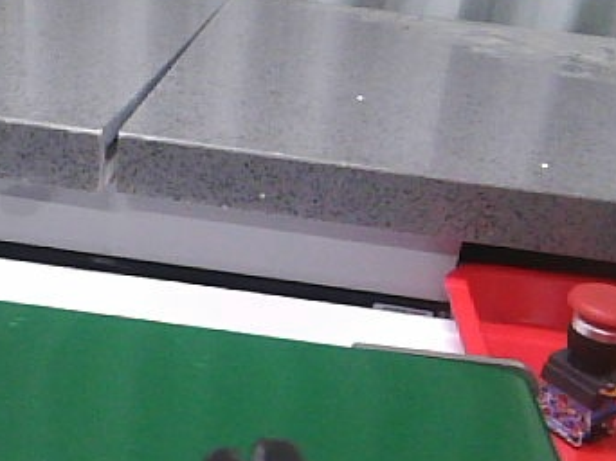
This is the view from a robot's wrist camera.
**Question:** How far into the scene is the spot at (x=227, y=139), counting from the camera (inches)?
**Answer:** 21.2 inches

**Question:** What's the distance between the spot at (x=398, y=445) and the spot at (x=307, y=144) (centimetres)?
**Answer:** 26.4 centimetres

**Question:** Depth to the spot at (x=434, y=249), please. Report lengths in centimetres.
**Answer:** 55.3 centimetres

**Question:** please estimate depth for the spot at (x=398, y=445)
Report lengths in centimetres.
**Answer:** 32.5 centimetres

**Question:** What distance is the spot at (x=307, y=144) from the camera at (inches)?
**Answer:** 21.7 inches

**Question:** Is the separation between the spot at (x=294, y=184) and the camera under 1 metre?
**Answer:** yes

